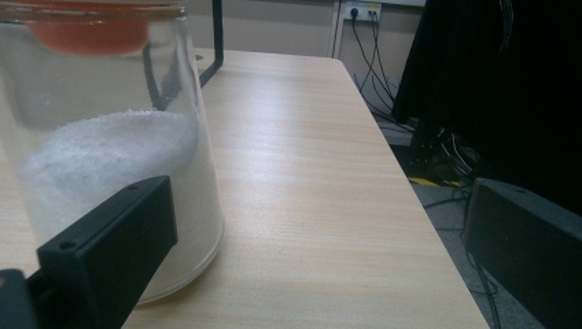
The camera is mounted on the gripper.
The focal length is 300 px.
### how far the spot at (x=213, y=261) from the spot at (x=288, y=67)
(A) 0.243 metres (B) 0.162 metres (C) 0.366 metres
(C)

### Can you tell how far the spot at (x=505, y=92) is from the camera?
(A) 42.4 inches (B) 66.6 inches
(A)

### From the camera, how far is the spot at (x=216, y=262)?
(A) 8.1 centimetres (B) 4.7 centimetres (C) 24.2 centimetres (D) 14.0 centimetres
(D)

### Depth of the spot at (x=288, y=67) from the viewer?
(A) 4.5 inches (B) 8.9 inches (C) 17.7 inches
(C)

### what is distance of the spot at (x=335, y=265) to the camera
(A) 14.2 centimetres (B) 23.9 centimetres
(A)

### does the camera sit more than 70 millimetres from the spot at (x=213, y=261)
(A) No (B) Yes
(B)

